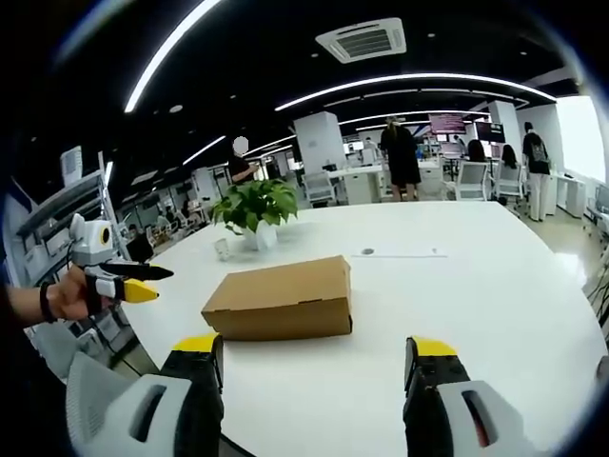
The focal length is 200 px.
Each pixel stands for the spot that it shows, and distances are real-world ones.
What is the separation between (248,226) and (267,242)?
171 mm

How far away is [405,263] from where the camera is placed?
0.517 m

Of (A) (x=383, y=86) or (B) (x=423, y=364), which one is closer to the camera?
(B) (x=423, y=364)

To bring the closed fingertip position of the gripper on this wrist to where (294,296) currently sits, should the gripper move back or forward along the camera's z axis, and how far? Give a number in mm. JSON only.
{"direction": "forward", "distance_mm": 217}

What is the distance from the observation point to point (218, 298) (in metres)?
0.388

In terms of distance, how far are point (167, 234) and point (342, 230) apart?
5.370 meters

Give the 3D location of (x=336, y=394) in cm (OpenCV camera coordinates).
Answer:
(3.4, 22.6, 24.0)

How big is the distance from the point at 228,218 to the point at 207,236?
30.54 inches

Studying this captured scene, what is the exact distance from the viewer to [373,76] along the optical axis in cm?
276.8

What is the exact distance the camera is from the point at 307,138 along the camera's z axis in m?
5.208

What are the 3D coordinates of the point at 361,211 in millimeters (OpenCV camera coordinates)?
(251, -172, 1037)

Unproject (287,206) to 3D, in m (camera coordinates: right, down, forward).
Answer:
(-0.104, -0.154, 0.800)

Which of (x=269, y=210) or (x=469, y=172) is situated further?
(x=469, y=172)

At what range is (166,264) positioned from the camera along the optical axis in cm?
103.0

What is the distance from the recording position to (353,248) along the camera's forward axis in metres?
0.671

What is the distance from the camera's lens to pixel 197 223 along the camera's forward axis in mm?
4636

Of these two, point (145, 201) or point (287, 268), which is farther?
point (145, 201)

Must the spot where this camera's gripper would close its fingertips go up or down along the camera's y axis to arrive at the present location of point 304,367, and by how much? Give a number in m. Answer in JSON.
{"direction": "down", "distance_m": 0.157}

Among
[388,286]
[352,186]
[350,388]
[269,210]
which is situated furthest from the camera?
[352,186]

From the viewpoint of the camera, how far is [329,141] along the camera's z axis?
16.850ft

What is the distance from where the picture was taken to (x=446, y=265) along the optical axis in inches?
17.84

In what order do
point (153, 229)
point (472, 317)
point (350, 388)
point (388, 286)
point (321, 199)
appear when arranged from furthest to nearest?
point (153, 229) > point (321, 199) > point (388, 286) > point (472, 317) > point (350, 388)

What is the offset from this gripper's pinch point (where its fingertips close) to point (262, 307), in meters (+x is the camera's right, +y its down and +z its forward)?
(-0.102, 0.055, 0.208)

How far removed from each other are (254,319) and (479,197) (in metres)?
2.831

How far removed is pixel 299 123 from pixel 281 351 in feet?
19.728

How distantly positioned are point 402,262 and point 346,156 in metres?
5.564

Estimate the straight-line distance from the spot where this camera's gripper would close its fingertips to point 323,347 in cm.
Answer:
24.5
